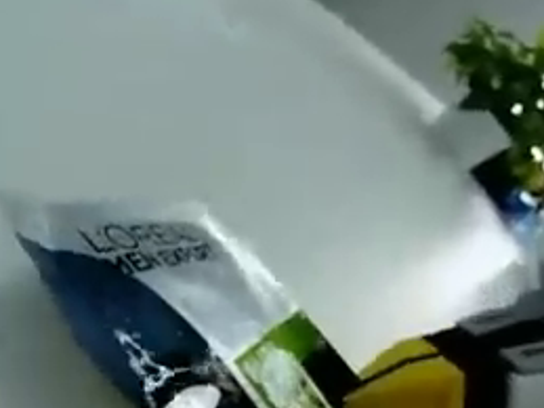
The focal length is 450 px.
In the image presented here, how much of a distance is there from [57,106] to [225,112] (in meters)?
0.12

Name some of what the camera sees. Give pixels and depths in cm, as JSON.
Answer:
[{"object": "small green potted plant", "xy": [515, 93], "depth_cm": 75.3}]

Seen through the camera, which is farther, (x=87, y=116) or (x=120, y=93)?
(x=120, y=93)

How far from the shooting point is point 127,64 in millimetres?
239

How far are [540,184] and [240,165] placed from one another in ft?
2.72

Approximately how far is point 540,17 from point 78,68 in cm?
251.8

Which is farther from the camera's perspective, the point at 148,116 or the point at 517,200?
the point at 517,200

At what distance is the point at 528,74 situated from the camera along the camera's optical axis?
773 mm

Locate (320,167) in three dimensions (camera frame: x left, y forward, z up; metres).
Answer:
(-0.035, 0.321, 0.027)

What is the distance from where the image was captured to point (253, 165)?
0.25 m

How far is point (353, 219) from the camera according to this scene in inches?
11.84

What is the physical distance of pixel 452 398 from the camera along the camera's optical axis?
0.13m

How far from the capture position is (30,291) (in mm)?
115

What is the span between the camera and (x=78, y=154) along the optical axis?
0.547 ft

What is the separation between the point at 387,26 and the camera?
8.051 ft

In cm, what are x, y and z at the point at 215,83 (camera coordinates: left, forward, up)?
(3.8, 29.7, 8.4)

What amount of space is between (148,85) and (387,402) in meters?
0.20
